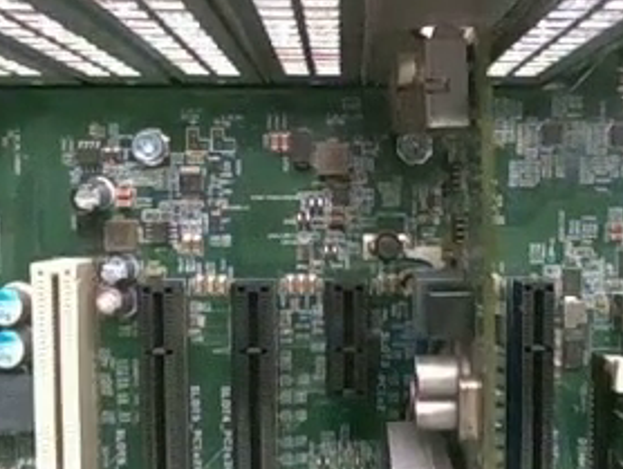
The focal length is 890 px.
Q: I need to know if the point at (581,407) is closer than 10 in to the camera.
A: yes
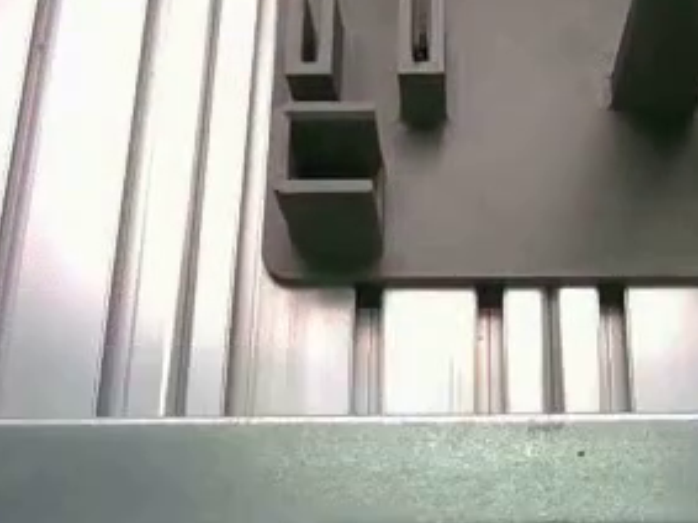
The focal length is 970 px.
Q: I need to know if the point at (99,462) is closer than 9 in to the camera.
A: yes
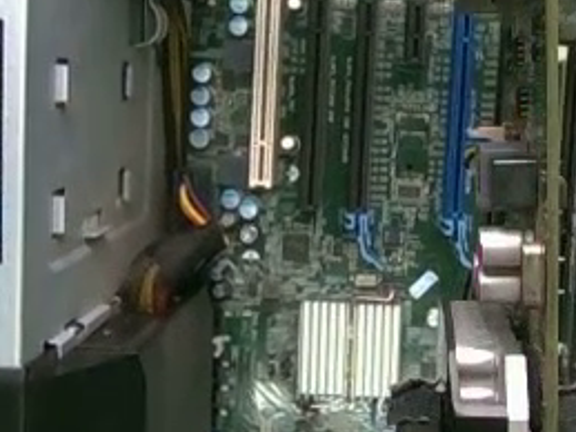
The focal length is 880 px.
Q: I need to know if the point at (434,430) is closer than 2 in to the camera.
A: no
